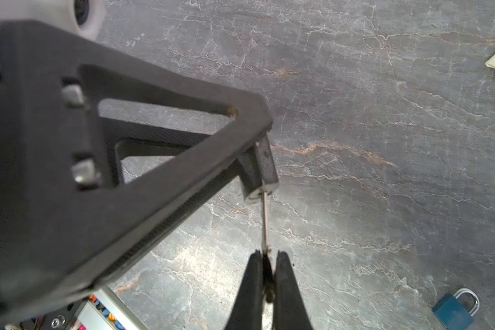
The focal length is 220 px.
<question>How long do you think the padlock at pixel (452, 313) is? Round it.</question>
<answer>0.05 metres</answer>
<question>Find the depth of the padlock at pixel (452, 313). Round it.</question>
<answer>0.21 metres</answer>
